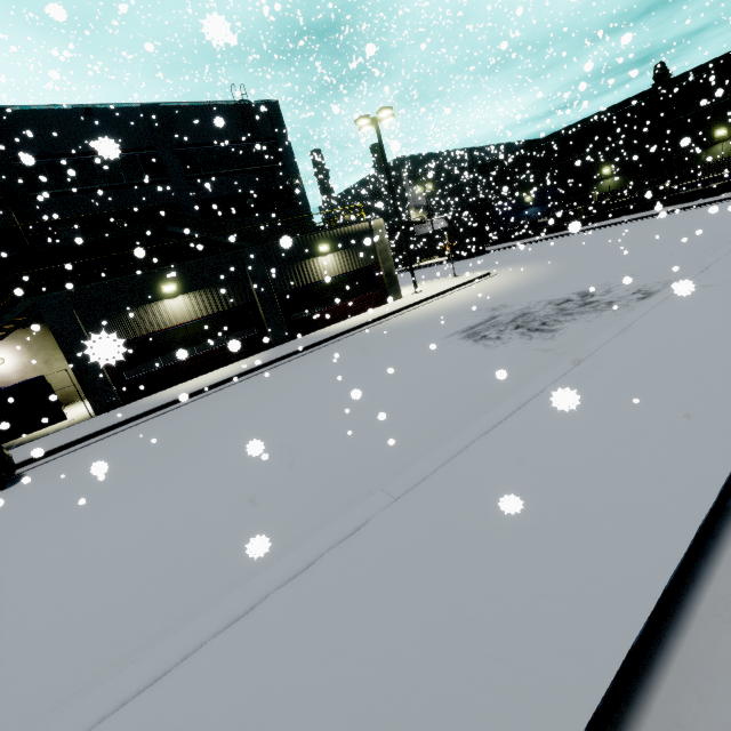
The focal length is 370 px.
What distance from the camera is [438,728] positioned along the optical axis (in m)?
2.28

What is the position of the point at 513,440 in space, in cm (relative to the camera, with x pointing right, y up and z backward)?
(203, -103, -501)

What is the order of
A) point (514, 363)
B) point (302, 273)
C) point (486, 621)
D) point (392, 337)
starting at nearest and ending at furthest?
point (486, 621)
point (514, 363)
point (392, 337)
point (302, 273)

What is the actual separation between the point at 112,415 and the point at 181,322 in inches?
189

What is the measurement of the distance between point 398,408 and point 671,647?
5418mm

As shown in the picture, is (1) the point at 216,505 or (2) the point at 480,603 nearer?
(2) the point at 480,603

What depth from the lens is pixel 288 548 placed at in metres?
4.47

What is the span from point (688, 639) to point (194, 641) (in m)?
4.06

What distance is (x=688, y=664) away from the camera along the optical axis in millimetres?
2605

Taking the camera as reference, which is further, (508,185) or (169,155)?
(508,185)

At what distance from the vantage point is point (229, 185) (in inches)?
971

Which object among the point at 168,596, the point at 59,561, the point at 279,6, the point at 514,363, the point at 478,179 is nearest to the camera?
the point at 168,596

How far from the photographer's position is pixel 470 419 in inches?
253

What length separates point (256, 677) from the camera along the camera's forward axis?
2.91 m

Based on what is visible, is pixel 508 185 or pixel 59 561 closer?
pixel 59 561

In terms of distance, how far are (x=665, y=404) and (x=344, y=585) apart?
15.1 ft

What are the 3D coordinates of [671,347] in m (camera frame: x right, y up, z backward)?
(5.25, 0.30, -6.28)

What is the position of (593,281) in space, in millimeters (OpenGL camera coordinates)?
(8553, 3151, -13719)

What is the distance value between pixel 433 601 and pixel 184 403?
1256 centimetres

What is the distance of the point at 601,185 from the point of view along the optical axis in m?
35.7

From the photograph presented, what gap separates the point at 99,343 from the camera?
1543mm

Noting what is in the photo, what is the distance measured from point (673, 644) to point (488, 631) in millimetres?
1384

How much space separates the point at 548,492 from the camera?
12.8 ft
